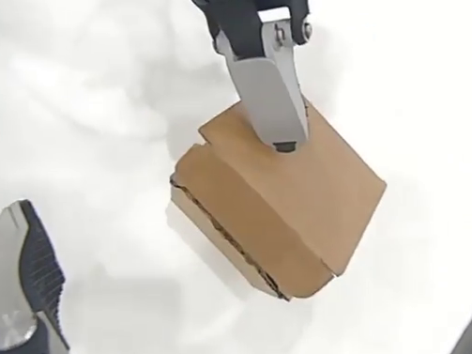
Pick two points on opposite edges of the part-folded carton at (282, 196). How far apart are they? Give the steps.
Physical size ≈ 8.2 cm
Endpoints: (210, 119), (347, 265)
Size in the image = sqrt((347 - 210)^2 + (265 - 119)^2) = 200 px
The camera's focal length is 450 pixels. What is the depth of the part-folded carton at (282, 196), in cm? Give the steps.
Depth = focal length * physical size / size in the image = 450 * 8.2 / 200 = 18.4 cm
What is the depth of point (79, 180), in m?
0.28
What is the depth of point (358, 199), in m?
0.21
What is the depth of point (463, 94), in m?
0.34
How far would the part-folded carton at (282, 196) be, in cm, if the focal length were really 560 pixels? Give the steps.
Depth = focal length * physical size / size in the image = 560 * 8.2 / 200 = 23.0 cm
